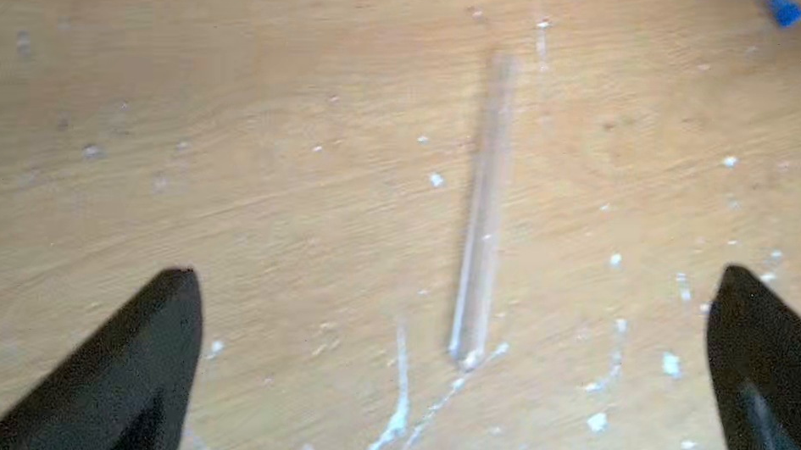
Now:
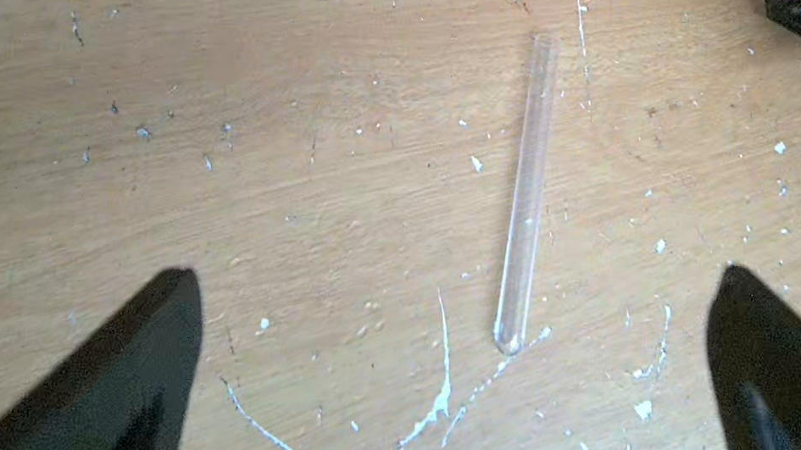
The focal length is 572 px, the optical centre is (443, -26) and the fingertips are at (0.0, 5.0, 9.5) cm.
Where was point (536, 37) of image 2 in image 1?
[497, 53]
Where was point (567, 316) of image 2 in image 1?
[524, 331]
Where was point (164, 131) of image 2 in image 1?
[113, 150]
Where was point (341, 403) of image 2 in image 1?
[295, 426]
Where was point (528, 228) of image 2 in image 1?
[486, 243]
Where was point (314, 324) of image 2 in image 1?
[268, 346]
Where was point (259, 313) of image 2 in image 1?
[212, 336]
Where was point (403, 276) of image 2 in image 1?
[360, 295]
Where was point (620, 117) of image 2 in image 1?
[578, 132]
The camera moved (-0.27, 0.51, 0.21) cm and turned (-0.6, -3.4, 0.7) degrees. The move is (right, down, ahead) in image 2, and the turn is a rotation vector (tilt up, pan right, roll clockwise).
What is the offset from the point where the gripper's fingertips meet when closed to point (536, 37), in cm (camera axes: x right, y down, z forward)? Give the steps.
In image 1: (497, 53)
Lens distortion: small, but non-square pixels can throw off triangulation
Depth by eye ≈ 33.6 cm
Right of the camera ≈ 5.5 cm
Down from the camera ≈ 3.5 cm
Offset = (right, down, depth) - fingertips = (5.5, 3.5, 33.6) - (0.0, 5.0, 9.5) = (5.5, -1.5, 24.1) cm
Would the fingertips close on that exact spot? no
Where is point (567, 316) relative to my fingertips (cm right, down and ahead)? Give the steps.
In image 1: (524, 331)
Lens distortion: small
Corrected for the turn = (524, 331) rotated by (0.6, 3.4, -0.7) degrees = (563, 325)
Shift in y = 325 - 316 = 9 px, too small to triangulate
Depth by eye ≈ 27.8 cm
Right of the camera ≈ 6.0 cm
Down from the camera ≈ 15.6 cm
Offset = (right, down, depth) - fingertips = (6.0, 15.6, 27.8) - (0.0, 5.0, 9.5) = (6.0, 10.6, 18.3) cm
Would the fingertips close on that exact spot? no
